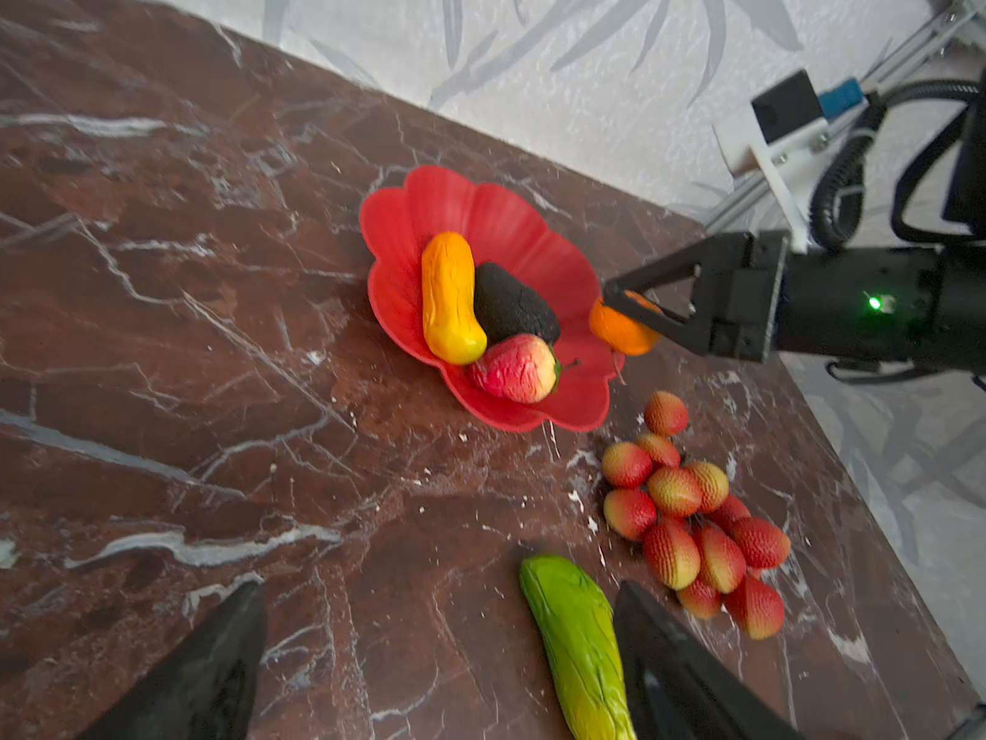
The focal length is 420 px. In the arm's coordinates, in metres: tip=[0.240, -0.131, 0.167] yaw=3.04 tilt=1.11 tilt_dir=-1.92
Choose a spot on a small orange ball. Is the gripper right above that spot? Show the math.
Small orange ball: at (618, 334)
Going straight down, the gripper lands at: (296, 641)
Error right in the picture ≈ 0.176 m
Error up in the picture ≈ 0.173 m
Picture right, in the arm's axes = (cos(yaw), sin(yaw)) = (cos(3.04), sin(3.04)) = (-0.995, 0.101)
Picture up, in the arm's axes = (-sin(yaw), cos(yaw)) = (-0.101, -0.995)
Move = error right * picture right + error up * picture up = 0.176 * (-0.995, 0.101) + 0.173 * (-0.101, -0.995) = (-0.193, -0.154) m
Target = tip + move = (0.240, -0.131) + (-0.193, -0.154) = (0.047, -0.285) m
Distance to move = sqrt((-0.193)^2 + (-0.154)^2) = 0.247 m
Lined up (within 0.02 m)? 0.247 >= 0.02, so no
